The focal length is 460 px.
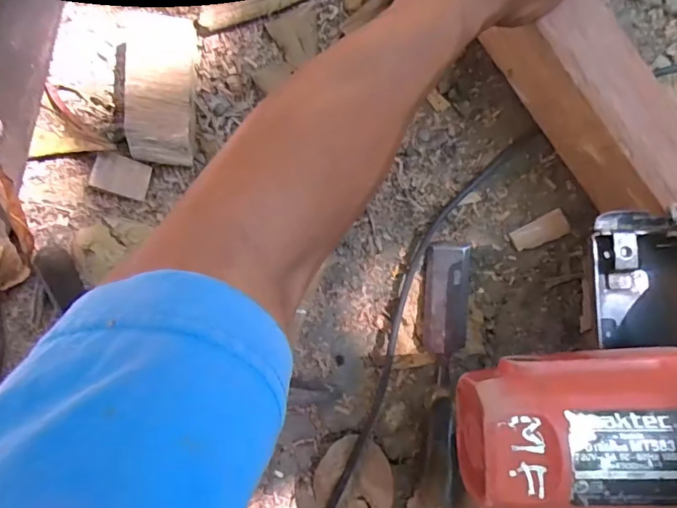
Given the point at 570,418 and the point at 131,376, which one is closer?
the point at 131,376

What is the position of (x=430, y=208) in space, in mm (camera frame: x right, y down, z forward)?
(84, -41, 417)

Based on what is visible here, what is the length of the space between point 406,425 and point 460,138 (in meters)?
0.271

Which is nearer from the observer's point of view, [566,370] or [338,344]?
[566,370]

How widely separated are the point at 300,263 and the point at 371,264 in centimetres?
23.9

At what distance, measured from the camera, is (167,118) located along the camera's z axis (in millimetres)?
366

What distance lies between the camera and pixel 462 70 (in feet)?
1.340

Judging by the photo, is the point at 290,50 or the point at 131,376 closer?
the point at 131,376

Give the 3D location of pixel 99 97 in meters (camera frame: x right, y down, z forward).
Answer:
(-0.207, -0.136, 0.394)

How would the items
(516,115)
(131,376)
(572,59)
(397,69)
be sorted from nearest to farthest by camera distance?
1. (131,376)
2. (397,69)
3. (572,59)
4. (516,115)

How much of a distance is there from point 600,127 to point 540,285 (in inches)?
6.01

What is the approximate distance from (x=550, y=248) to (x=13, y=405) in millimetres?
416

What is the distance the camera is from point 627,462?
22.6 centimetres

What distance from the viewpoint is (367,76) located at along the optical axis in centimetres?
21.4

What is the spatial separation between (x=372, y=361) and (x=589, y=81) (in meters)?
0.285

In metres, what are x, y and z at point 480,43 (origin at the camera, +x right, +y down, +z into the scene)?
(0.124, -0.184, 0.403)

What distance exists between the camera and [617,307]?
1.041 feet

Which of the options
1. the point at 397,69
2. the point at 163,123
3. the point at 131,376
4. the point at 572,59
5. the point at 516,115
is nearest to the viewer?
the point at 131,376

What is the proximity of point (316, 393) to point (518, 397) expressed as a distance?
203mm

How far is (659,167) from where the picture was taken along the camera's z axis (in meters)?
0.324

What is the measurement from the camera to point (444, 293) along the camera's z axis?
16.18 inches

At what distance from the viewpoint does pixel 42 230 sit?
1.302ft

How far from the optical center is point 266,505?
1.428 ft
